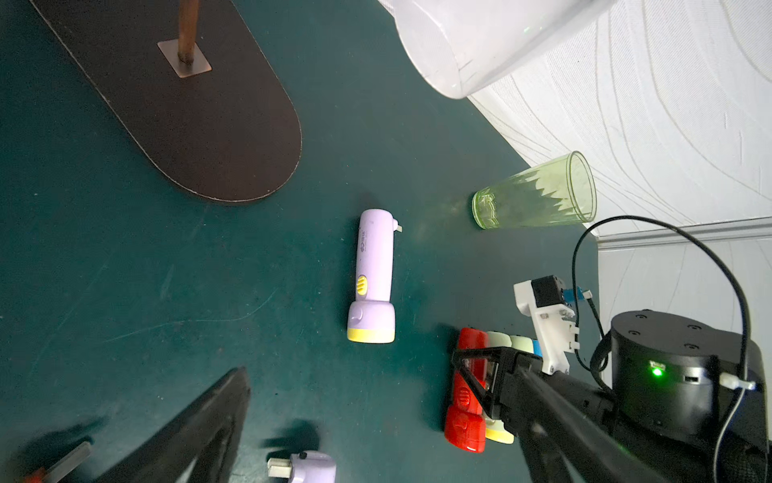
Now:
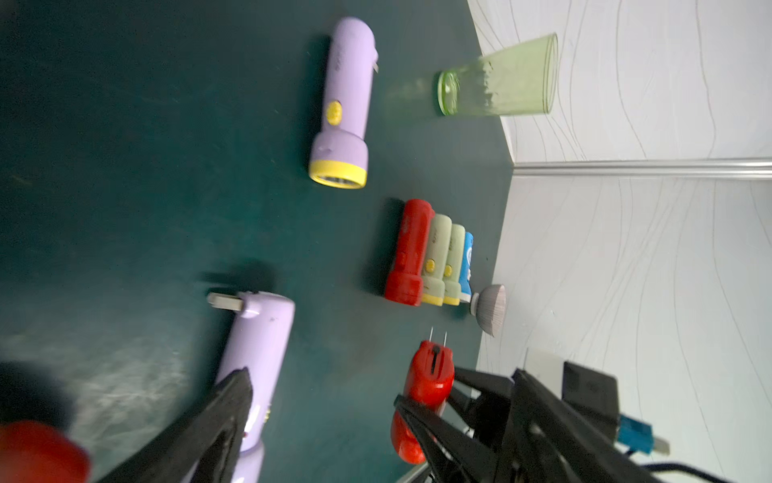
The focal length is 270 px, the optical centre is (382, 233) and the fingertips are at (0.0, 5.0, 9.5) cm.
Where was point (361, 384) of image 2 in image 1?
out of view
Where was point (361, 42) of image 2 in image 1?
[379, 225]
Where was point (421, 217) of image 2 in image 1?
[472, 345]
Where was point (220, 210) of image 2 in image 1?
[277, 383]
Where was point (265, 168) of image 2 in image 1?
[312, 340]
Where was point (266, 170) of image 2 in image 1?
[313, 342]
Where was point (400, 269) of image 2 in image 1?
[457, 406]
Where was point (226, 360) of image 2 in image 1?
out of view
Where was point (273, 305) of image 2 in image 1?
[315, 472]
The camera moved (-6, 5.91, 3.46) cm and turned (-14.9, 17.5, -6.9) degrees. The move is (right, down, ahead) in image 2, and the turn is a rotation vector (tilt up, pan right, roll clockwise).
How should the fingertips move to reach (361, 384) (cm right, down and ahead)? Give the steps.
Same point in image 1: out of view, so can't triangulate
Depth by eye ~ 32.1 cm
Right of the camera ~ -2.4 cm
Down from the camera ~ 16.8 cm
Offset = (right, down, depth) - fingertips = (-2.4, 16.8, 32.1) - (0.0, 5.0, 9.5) = (-2.4, 11.8, 22.6) cm
Between the fingers? no
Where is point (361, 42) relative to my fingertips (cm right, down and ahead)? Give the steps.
Same point in image 1: (379, 225)
Lens distortion: small, but non-square pixels can throw off triangulation
Depth by eye ~ 21.3 cm
Right of the camera ~ -1.6 cm
Down from the camera ~ -14.1 cm
Offset = (right, down, depth) - fingertips = (-1.6, -14.1, 21.3) - (0.0, 5.0, 9.5) = (-1.6, -19.1, 11.8) cm
Between the fingers? no
